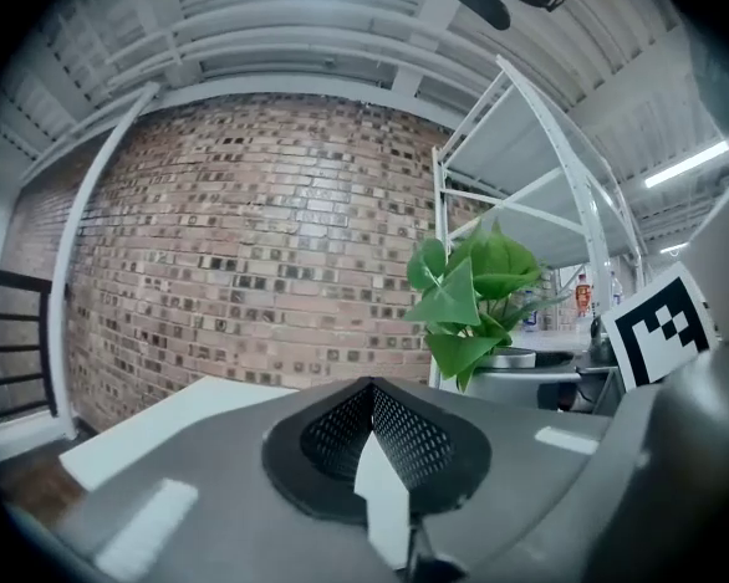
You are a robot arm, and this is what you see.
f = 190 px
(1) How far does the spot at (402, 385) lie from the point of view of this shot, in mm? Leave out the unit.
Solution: 96
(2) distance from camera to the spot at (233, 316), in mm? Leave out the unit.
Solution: 642
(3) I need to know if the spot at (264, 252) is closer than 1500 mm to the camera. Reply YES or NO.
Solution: YES
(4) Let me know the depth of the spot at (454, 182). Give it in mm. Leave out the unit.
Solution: 907
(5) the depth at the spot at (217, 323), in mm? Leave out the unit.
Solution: 627
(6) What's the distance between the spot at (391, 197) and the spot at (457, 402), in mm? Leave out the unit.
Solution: 896
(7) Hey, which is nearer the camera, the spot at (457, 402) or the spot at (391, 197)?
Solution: spot at (457, 402)
